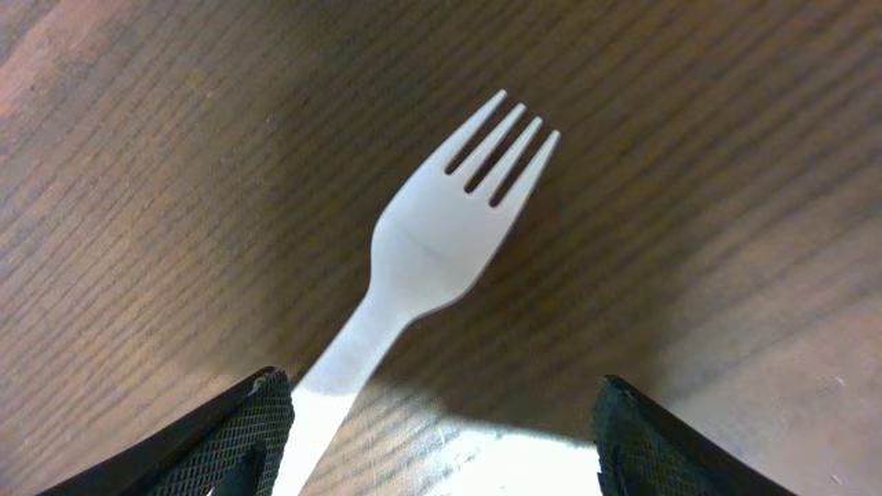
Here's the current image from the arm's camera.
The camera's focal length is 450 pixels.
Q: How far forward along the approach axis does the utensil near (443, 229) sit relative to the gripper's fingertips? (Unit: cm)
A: 2.8
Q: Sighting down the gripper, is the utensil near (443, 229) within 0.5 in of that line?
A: No
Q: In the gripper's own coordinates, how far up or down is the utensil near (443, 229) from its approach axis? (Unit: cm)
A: 3.0 up
